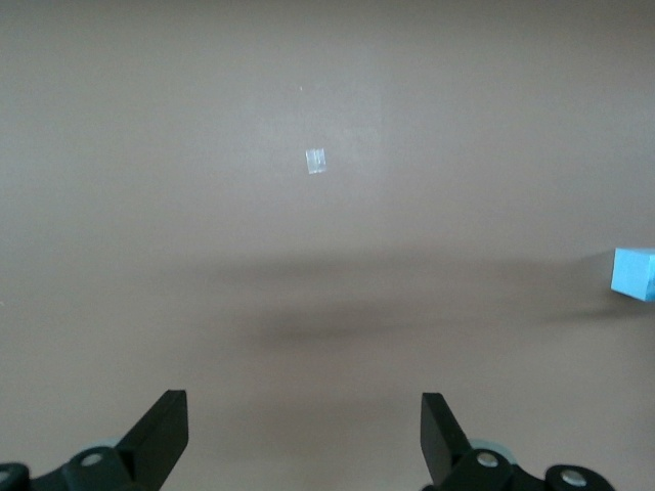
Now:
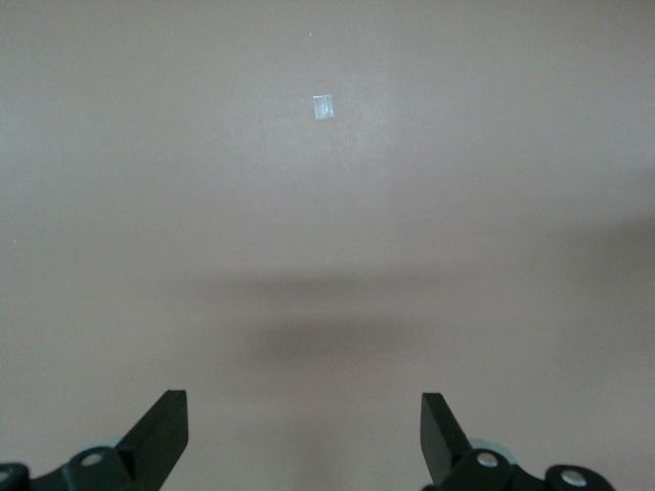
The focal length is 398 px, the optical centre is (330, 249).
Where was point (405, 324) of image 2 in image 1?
[404, 370]
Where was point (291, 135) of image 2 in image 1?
[284, 189]
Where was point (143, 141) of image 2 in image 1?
[134, 198]
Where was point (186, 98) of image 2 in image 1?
[177, 154]
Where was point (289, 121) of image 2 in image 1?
[282, 174]
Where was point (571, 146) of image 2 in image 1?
[564, 192]
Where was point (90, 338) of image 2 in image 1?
[86, 394]
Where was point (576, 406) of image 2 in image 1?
[576, 444]
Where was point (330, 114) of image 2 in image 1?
[322, 166]
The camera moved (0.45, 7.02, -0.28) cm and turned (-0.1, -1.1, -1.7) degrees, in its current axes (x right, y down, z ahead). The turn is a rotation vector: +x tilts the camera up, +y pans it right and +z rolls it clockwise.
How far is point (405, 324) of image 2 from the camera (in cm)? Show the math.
Match in image 1: (404, 370)
Lens distortion: small
Corrected for the turn = (404, 370) rotated by (0.1, 1.1, 1.7) degrees = (408, 372)
Disparity in y = 372 - 324 = 48 px
Pixels from centre = 372 - 249 = 123 px
Depth = (focal length * move down - pixels from centre * move ahead) / disparity = (398 * 7.02 - 123 * (-0.28)) / 48 = (2793.96 - (-34.44)) / 48 = 2828.4 / 48 = 58.9 cm
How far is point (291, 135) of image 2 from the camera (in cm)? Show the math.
Match in image 1: (284, 189)
Lens distortion: small
Corrected for the turn = (284, 189) rotated by (0.1, 1.1, 1.7) degrees = (294, 187)
Disparity in y = 187 - 135 = 52 px
Pixels from centre = 187 - 249 = -62 px
Depth = (focal length * move down - pixels from centre * move ahead) / disparity = (398 * 7.02 - (-62) * (-0.28)) / 52 = (2793.96 - 17.36) / 52 = 2776.6 / 52 = 53.4 cm
